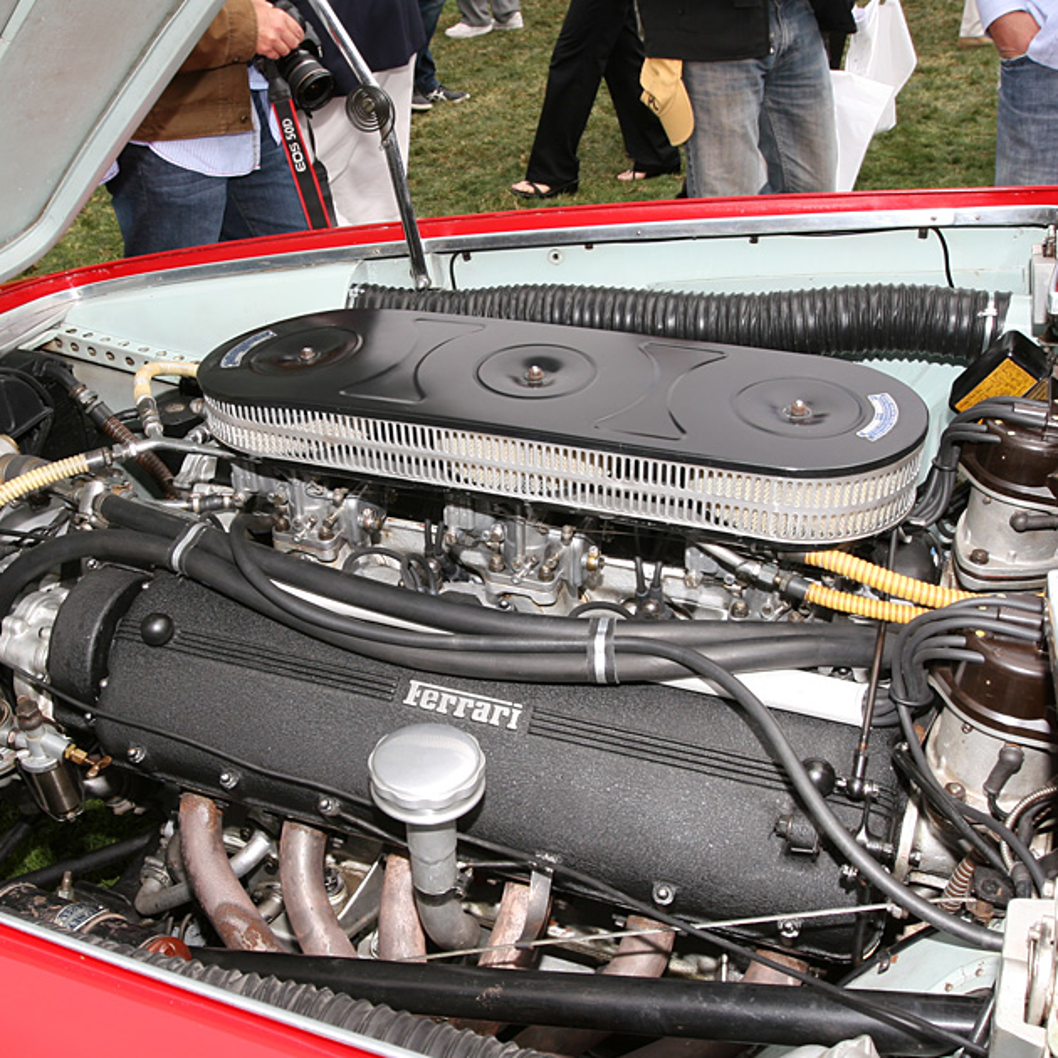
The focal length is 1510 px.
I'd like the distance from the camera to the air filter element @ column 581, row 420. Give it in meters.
1.278 meters.
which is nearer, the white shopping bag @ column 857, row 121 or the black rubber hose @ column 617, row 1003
The black rubber hose.
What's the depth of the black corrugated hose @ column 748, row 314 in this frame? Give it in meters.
1.549 meters.
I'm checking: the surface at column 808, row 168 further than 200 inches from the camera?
Nope.
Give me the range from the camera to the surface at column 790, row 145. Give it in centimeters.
311.1 centimeters.
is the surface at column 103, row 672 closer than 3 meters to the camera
Yep.
